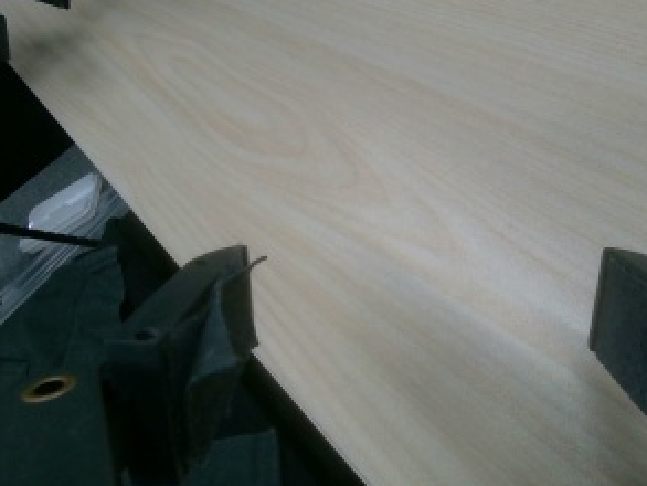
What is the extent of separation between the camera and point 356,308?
0.483 ft

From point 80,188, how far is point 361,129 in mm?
1223

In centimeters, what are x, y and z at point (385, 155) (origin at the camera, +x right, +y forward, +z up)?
(2.2, 16.9, 3.1)

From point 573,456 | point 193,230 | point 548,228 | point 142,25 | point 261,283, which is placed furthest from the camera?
point 142,25

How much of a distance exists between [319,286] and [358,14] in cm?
12.9

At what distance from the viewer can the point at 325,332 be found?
149 millimetres

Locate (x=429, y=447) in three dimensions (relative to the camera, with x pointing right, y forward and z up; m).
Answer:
(0.027, 0.120, -0.052)

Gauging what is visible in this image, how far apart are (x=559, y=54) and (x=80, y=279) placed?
0.289m

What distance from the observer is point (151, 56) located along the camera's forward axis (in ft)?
0.888

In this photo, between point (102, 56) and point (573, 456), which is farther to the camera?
point (102, 56)

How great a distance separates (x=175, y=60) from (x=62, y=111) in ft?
0.247

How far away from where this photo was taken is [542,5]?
0.169 meters

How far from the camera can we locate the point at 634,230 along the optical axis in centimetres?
12.0

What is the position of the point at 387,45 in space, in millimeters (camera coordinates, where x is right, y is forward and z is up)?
(27, 195, 81)

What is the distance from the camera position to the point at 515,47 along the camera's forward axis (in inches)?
6.52

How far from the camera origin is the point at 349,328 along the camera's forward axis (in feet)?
0.477

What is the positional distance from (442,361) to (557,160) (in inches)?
2.76

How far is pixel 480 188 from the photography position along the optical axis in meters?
0.147

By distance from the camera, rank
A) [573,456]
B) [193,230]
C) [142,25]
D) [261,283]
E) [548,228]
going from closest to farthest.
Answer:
1. [573,456]
2. [548,228]
3. [261,283]
4. [193,230]
5. [142,25]

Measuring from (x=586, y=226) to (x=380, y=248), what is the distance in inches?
2.41

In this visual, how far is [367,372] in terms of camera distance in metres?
0.137

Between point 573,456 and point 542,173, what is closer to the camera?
point 573,456

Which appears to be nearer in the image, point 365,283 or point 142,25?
point 365,283
